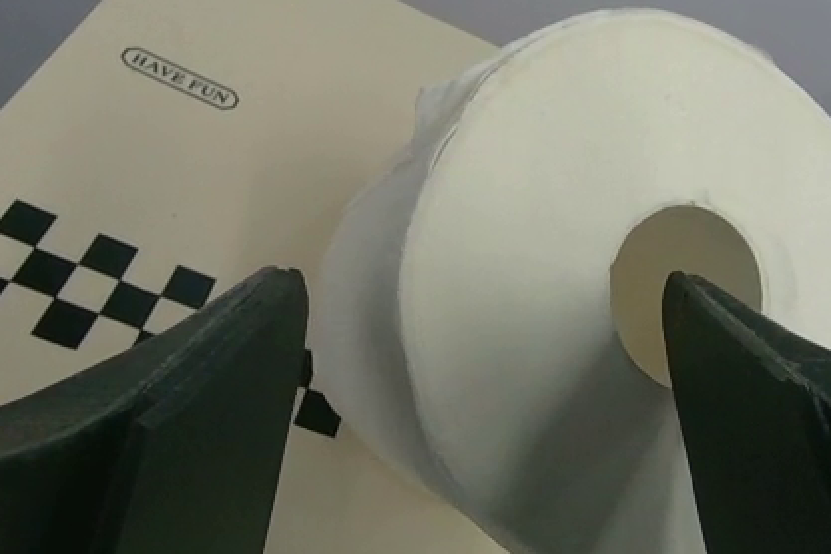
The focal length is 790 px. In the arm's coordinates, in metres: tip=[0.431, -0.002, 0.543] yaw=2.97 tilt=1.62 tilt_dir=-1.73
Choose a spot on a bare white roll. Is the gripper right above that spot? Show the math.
Bare white roll: at (473, 361)
Spot straight below the gripper: (482, 287)
Gap right in the picture ~ -0.002 m
Gap up in the picture ~ -0.018 m
Picture right, in the arm's axes = (cos(yaw), sin(yaw)) = (cos(2.97), sin(2.97)) = (-0.985, 0.171)
Picture up, in the arm's axes = (-sin(yaw), cos(yaw)) = (-0.171, -0.985)
Move = gap right * picture right + gap up * picture up = -0.002 * (-0.985, 0.171) + (-0.018) * (-0.171, -0.985) = (0.005, 0.017) m
New position = tip + move = (0.431, -0.002) + (0.005, 0.017) = (0.436, 0.015) m
Distance to move = sqrt(0.005**2 + 0.017**2) = 0.018 m
Lined up (within 0.02 m)? 0.018 < 0.02, so yes
